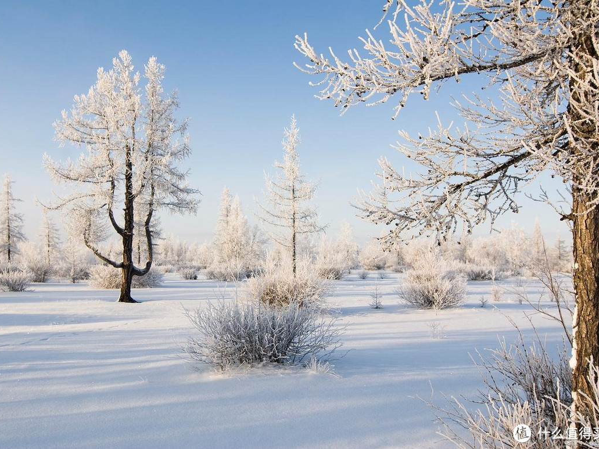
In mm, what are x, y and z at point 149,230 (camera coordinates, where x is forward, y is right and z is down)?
(14318, -5378, 232)

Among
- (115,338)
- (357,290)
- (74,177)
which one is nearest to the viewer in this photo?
(115,338)

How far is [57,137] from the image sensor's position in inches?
517

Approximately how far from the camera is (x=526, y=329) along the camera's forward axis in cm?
744

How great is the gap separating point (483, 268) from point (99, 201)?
924 inches

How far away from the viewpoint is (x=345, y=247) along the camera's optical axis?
204ft

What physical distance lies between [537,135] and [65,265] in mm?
39303

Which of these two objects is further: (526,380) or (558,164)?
(526,380)

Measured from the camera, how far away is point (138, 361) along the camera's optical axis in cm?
469

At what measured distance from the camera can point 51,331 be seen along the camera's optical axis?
690cm

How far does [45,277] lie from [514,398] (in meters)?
28.7

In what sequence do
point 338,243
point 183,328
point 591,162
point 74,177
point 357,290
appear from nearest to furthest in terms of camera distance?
point 591,162 → point 183,328 → point 74,177 → point 357,290 → point 338,243

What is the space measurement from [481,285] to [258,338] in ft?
66.5

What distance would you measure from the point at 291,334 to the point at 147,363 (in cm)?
170

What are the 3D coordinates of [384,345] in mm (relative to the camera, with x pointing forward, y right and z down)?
(5902, 1255, 1786)

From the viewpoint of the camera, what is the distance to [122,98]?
1350 cm

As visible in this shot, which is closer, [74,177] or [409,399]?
[409,399]

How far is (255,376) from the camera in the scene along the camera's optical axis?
13.4ft

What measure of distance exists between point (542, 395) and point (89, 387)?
3.80 m

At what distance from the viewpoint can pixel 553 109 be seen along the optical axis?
86.2 inches

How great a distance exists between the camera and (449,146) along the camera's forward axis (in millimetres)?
2452

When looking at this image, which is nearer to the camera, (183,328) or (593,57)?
(593,57)

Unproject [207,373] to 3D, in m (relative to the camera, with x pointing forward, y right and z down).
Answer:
(4.20, -0.96, 1.57)
